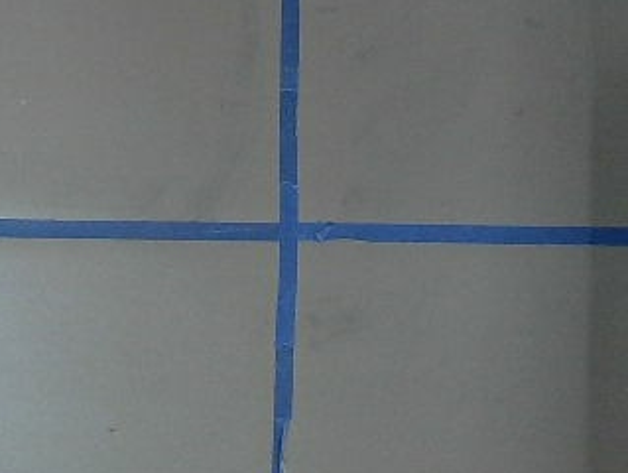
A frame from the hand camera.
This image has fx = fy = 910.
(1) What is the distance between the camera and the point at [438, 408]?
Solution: The camera is 0.514 m from the point at [438, 408].
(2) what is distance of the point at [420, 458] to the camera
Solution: It's 0.516 m away.
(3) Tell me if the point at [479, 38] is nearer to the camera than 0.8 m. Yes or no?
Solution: yes
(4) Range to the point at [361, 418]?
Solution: Looks like 0.510 m.
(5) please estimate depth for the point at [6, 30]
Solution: Its depth is about 0.468 m.
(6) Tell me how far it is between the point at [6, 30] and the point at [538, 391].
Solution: Around 0.349 m, point to point.
